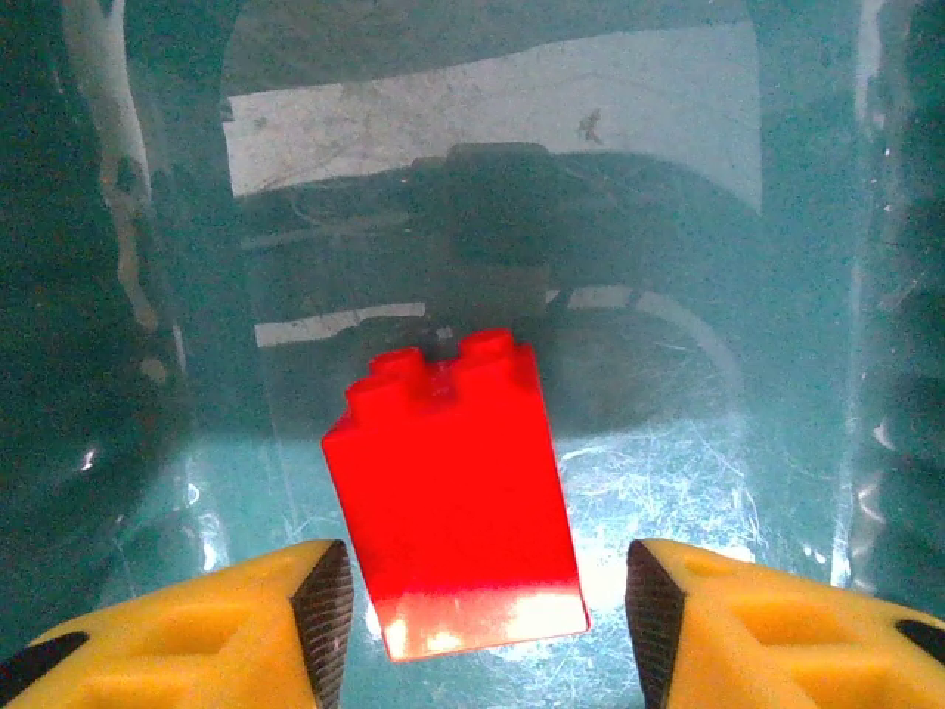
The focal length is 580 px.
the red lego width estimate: 3.1 centimeters.
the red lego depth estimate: 7.9 centimeters.
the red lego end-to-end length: 4.7 centimeters.
